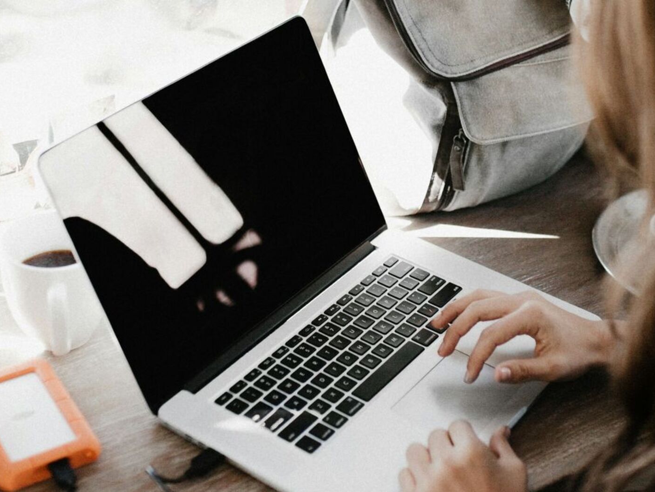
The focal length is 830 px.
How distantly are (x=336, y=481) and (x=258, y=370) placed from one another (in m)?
0.14

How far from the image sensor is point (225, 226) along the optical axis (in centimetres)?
80

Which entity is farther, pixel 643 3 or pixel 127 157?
pixel 127 157

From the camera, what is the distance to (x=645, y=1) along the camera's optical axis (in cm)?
49

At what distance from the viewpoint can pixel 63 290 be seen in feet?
2.59

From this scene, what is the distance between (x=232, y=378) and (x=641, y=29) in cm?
46

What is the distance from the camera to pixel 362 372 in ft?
2.51

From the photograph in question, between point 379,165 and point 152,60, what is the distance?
32cm

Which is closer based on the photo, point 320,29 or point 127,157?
point 127,157

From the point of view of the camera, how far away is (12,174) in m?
1.02

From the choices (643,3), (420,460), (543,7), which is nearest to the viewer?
(643,3)

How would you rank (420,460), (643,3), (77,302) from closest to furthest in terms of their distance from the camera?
(643,3) → (420,460) → (77,302)

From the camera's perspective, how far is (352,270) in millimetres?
891

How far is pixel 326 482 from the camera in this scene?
66cm

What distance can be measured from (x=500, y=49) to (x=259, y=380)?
0.47 metres

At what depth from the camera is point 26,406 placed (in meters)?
0.74

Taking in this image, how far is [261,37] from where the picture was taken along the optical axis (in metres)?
0.83

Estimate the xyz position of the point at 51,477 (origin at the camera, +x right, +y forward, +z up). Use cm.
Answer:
(-23, 70, -19)

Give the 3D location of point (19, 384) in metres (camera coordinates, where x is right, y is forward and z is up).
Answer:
(-0.28, 0.77, -0.13)

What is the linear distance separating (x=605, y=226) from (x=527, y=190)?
0.43 feet

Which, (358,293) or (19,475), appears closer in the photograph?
(19,475)

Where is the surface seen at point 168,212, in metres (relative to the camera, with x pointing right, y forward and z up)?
(-0.15, 0.77, 0.03)

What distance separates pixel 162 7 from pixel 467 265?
1.61ft
